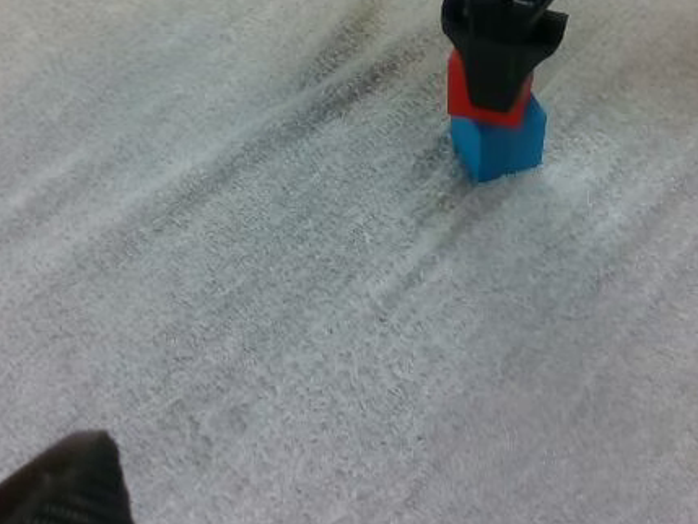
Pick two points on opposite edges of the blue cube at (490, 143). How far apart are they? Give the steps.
Physical size ≈ 5.0 cm
Edges: (457, 153), (544, 128)
Size in pixels = √((544 - 457)² + (153 - 128)²) = 91 px
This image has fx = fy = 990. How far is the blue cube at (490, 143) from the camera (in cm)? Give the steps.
Distance from the camera = focal length · physical size / size in pixels = 990 · 5.0 / 91 = 54.4 cm
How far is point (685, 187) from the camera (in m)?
0.53
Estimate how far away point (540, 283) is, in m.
0.49
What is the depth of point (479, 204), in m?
0.52
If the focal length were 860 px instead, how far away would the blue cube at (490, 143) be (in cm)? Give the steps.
Distance from the camera = focal length · physical size / size in pixels = 860 · 5.0 / 91 = 47.3 cm
